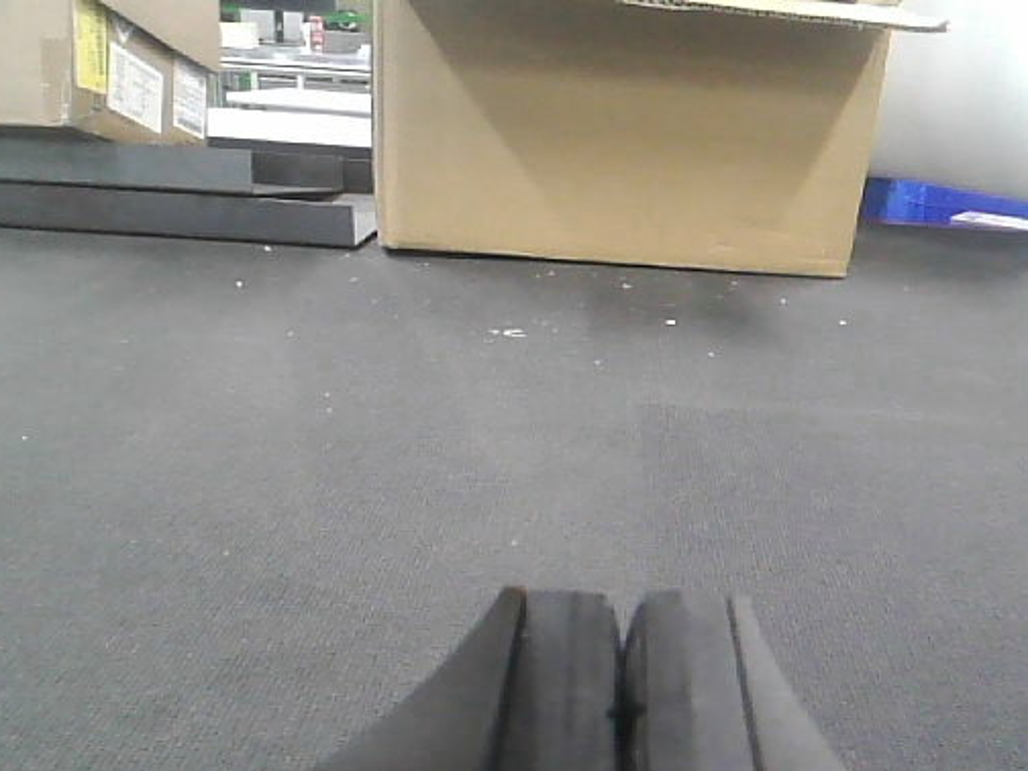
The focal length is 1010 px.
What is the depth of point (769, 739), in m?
0.088
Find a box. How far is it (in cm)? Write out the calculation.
Pixel: (600, 131)
Edge pixels: (376, 125), (871, 139)
Size in pixels = √((871 − 376)² + (139 − 125)²) = 495 px
Actual size ≈ 43.3 cm
Distance = focal length × actual size ÷ size in pixels = 1010 × 43.3 ÷ 495 = 88.3 cm
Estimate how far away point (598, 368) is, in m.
0.657
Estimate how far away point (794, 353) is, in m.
0.719
